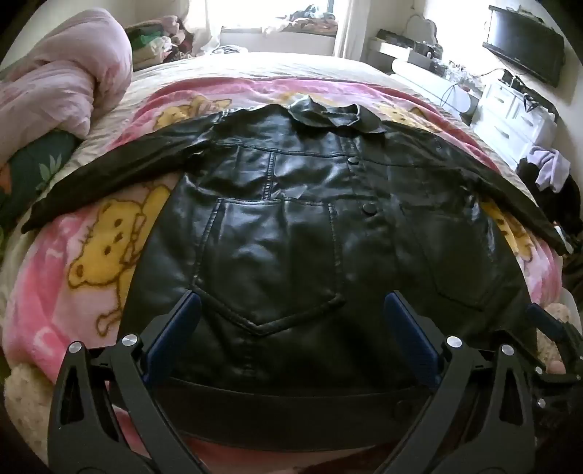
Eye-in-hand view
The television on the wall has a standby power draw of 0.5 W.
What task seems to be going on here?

A garment laid out flat on a bed seems to be about to be handled, perhaps folded.

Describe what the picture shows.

A black jacket lies spread out on a pink and yellow patterned blanket on a bed, with black gripper parts in the foreground and a TV and white drawers in the background.

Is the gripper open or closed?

The gripper is open, with its jaws spread apart.

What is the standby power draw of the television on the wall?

0.5 W

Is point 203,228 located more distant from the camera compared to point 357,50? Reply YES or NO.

NO

